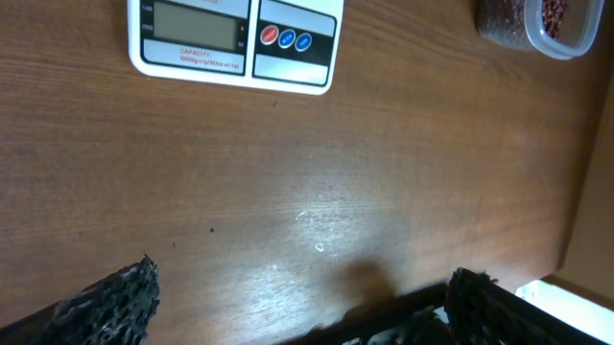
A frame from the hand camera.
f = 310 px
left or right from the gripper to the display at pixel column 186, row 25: left
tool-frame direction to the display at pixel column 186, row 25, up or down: up
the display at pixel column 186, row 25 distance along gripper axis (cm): 15
